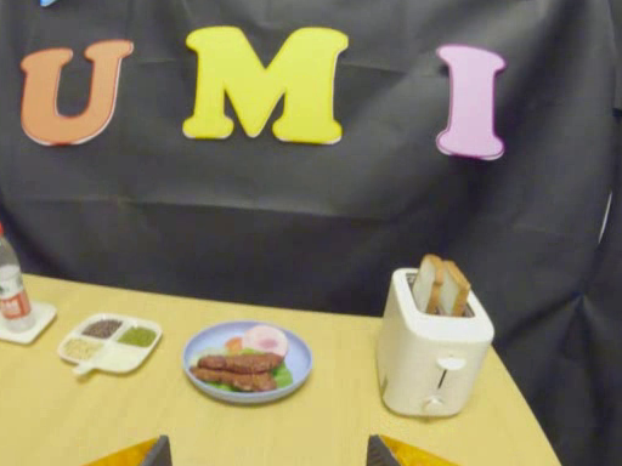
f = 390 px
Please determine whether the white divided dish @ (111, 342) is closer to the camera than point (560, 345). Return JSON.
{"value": true}
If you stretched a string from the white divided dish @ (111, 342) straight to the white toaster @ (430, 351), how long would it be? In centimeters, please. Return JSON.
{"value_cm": 47.6}
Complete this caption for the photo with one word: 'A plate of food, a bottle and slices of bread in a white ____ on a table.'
Toaster
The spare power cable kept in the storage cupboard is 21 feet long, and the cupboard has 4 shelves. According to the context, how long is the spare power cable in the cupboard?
The spare power cable is 21 feet long.
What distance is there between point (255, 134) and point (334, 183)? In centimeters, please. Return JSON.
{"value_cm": 20.1}
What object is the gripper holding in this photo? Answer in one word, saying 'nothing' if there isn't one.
Nothing
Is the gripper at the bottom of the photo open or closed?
It is open
